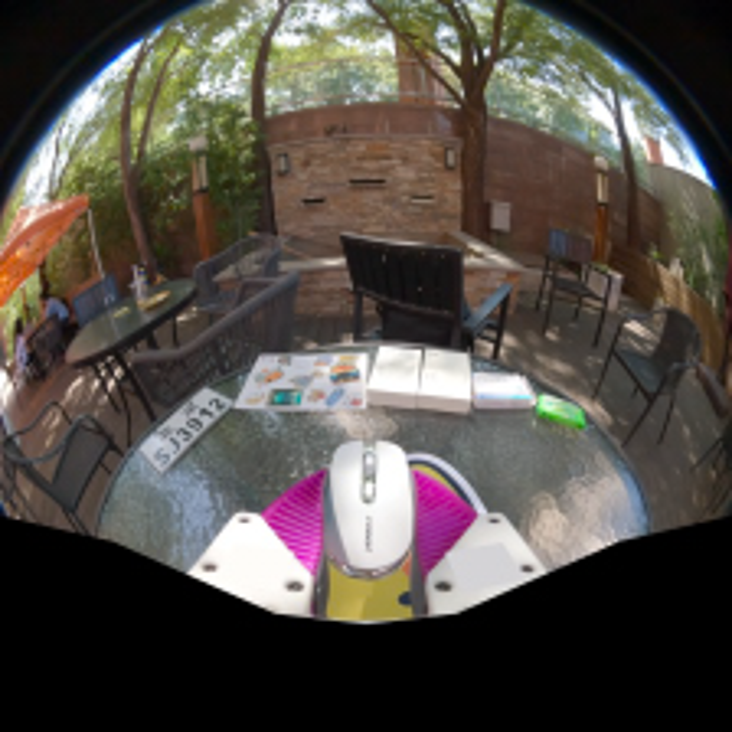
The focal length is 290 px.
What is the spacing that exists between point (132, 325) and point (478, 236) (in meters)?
4.108

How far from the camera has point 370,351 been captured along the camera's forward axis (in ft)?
1.758

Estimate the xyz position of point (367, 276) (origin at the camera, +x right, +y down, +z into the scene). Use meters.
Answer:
(0.004, -0.329, 1.023)

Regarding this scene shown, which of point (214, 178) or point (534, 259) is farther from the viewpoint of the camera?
point (534, 259)

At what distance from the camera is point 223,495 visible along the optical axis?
0.287 metres

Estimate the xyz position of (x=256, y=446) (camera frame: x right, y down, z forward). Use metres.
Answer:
(-0.148, 0.108, 0.353)

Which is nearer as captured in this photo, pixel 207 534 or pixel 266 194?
pixel 207 534

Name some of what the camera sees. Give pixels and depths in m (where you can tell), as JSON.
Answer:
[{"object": "license plate", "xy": [187, 426], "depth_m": 0.375}, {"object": "brick wall", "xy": [367, 165], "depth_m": 3.061}, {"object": "white computer mouse", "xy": [367, 501]}, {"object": "round glass patio table", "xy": [230, 491]}]

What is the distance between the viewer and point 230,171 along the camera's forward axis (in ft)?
8.300

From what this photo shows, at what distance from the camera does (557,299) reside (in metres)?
2.506

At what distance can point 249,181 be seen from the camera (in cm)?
269.3

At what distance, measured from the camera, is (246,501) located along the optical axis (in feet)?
0.928

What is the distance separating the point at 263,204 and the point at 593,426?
400.2cm

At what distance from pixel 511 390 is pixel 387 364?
20.3cm

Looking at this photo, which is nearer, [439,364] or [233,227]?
[439,364]

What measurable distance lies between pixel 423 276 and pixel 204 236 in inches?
117.08

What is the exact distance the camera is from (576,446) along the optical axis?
316 millimetres

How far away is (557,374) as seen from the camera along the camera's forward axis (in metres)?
1.605
